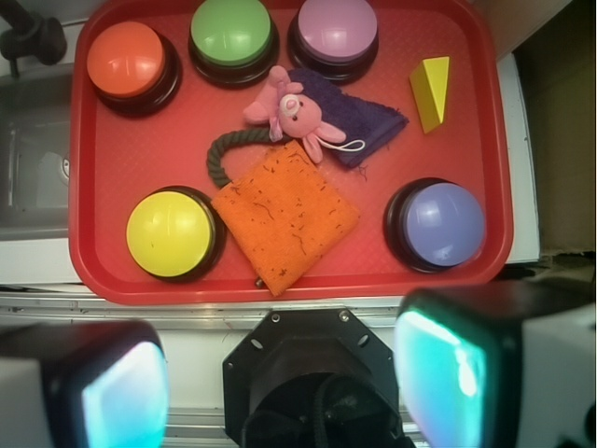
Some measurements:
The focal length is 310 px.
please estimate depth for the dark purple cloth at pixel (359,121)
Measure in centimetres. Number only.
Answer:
27.2
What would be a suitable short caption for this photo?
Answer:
Assorted colourful objects on a red tray
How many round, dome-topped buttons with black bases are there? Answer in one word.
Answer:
Five
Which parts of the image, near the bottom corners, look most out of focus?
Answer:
the glowing gripper fingers
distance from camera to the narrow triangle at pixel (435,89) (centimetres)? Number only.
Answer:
26.5
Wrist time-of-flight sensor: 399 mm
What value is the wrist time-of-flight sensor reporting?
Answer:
The wrist time-of-flight sensor reports 399 mm.
